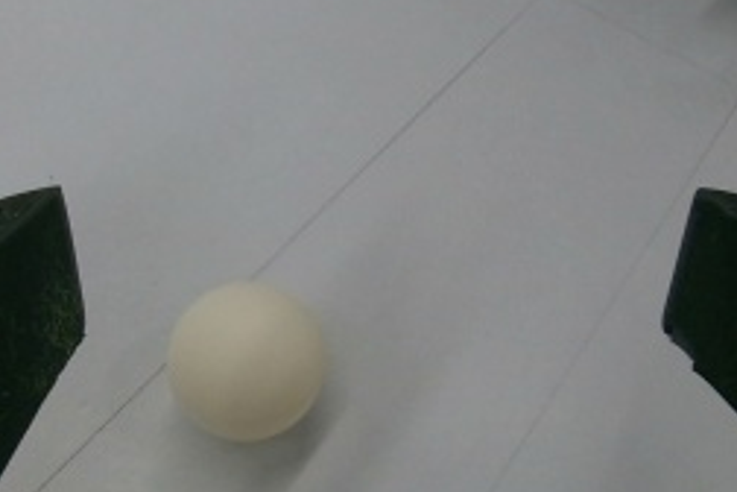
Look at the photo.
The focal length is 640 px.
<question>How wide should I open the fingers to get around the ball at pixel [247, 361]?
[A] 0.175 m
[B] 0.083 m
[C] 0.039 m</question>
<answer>[C] 0.039 m</answer>
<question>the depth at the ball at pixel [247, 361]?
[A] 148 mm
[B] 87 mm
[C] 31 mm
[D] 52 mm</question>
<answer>[A] 148 mm</answer>
